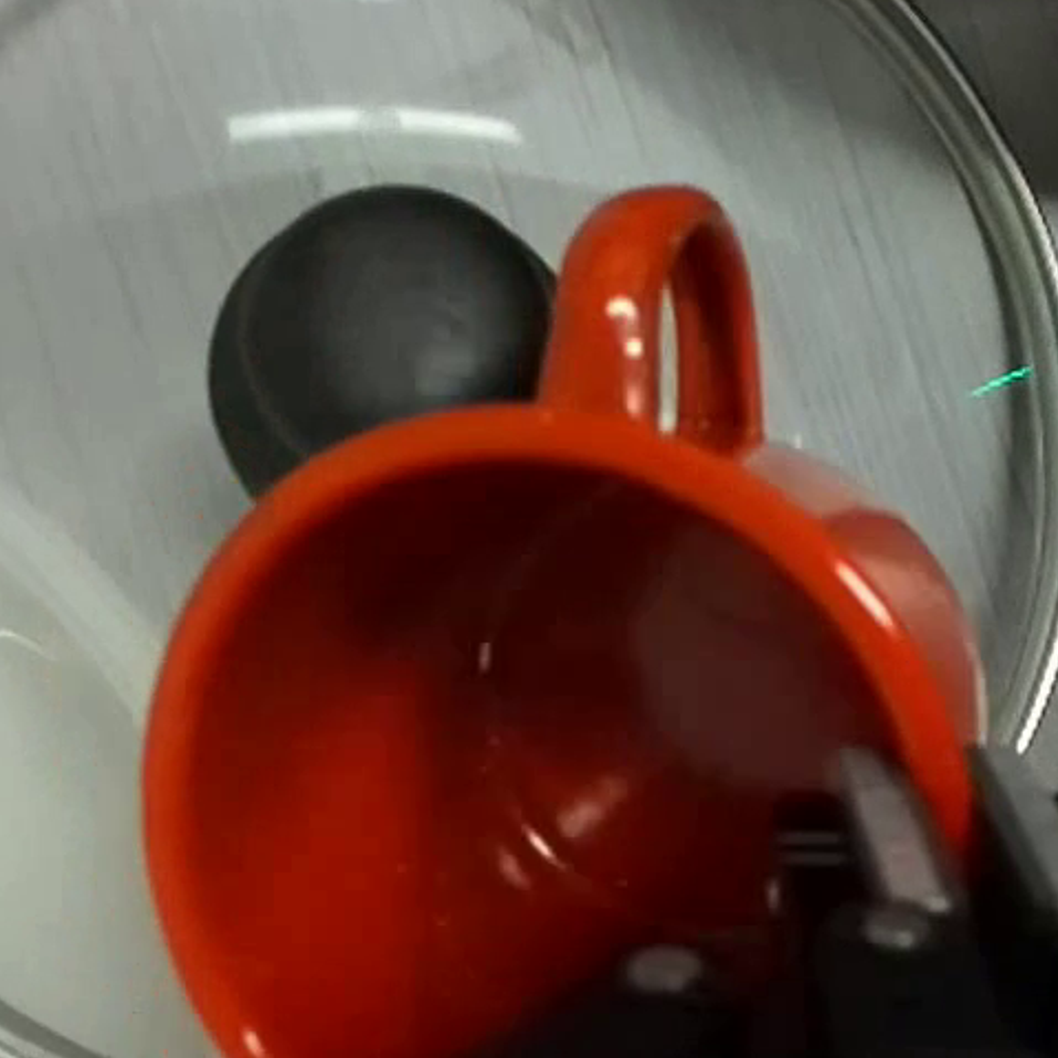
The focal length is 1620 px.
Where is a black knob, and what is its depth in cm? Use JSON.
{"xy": [387, 305], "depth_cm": 25.1}
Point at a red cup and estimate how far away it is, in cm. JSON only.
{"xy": [553, 630], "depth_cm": 22.1}
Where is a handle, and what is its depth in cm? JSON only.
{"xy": [652, 250], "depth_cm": 18.0}
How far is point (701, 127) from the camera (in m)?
0.316
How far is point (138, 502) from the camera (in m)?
0.339
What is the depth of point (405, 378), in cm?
25.1
